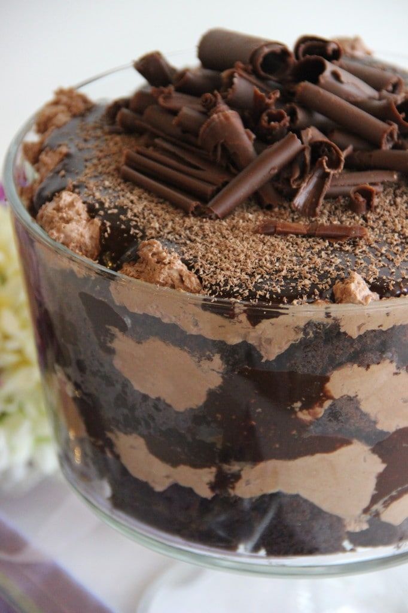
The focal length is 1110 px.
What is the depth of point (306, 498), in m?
0.486
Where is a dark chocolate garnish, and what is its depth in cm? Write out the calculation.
Position in the image: (311, 230)
Opposite edges: (258, 227), (365, 232)
Span in the image = √((365 − 258)² + (232 − 227)²) = 107 px
Real span ≈ 4.9 cm
Distance = focal length × real span ÷ span in the image = 1110 × 4.9 ÷ 107 = 50.8 cm
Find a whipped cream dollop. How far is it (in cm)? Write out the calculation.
Position in the image: (161, 268)
Opposite edges: (127, 261), (201, 285)
Span in the image = √((201 − 127)² + (285 − 261)²) = 78 px
Real span ≈ 3.3 cm
Distance = focal length × real span ÷ span in the image = 1110 × 3.3 ÷ 78 = 47.0 cm
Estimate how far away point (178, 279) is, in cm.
46.9
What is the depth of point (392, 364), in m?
0.449
